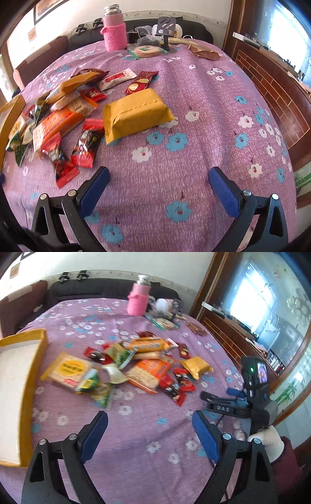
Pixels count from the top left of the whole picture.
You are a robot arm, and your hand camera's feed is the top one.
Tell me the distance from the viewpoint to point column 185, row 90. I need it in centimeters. 18.2cm
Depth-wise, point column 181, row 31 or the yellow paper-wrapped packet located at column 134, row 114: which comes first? The yellow paper-wrapped packet located at column 134, row 114
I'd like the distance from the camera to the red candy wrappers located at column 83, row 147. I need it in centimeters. 11.2cm
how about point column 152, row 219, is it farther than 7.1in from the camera No
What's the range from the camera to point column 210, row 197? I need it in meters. 0.093m
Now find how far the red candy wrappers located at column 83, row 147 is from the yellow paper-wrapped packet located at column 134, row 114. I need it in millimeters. 68mm
